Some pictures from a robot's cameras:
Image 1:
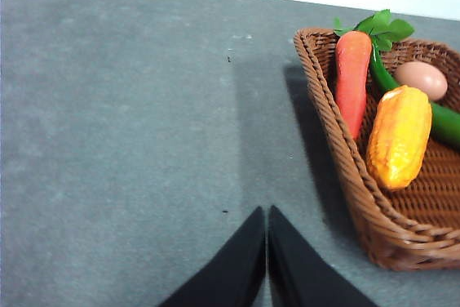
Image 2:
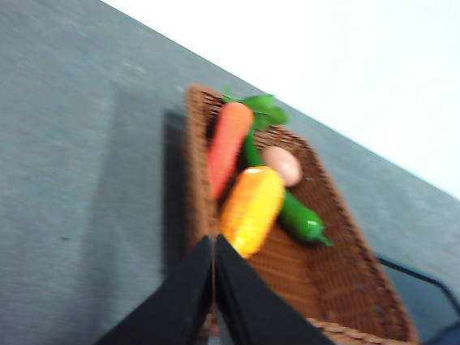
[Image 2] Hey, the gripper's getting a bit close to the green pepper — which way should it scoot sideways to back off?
Left
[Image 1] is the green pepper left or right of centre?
Right
